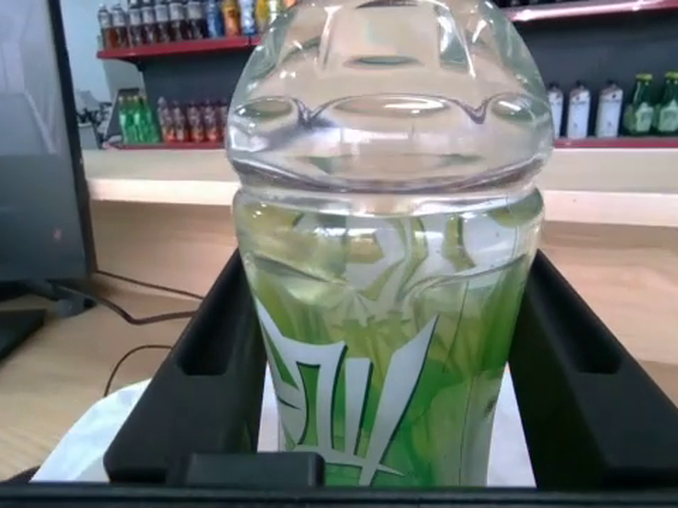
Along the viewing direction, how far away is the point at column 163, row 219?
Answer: 511 mm.
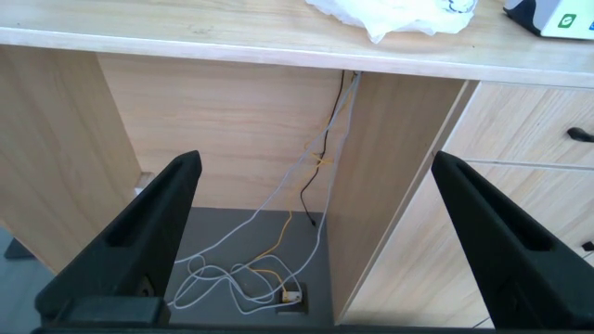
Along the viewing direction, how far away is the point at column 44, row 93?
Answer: 706 mm.
